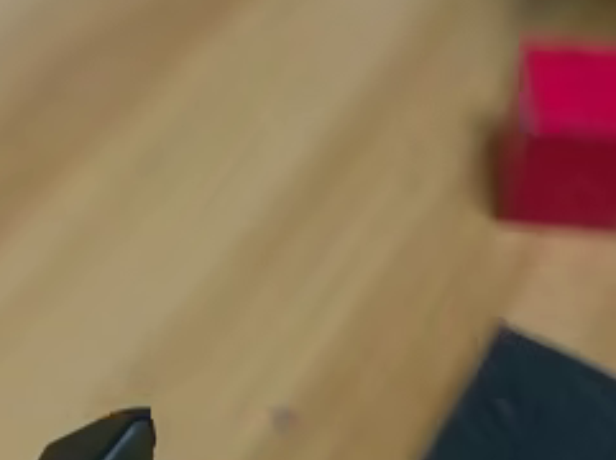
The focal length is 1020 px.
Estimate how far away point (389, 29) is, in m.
0.357
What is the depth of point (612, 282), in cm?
29.6
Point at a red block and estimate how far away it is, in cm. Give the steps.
Pixel: (584, 141)
Edges: (576, 226), (589, 50)
Size in pixels = sqrt((589 - 576)^2 + (226 - 50)^2) = 176 px
Physical size ≈ 5.1 cm
Distance = focal length * physical size / size in pixels = 1020 * 5.1 / 176 = 29.6 cm
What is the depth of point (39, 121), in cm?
32.0
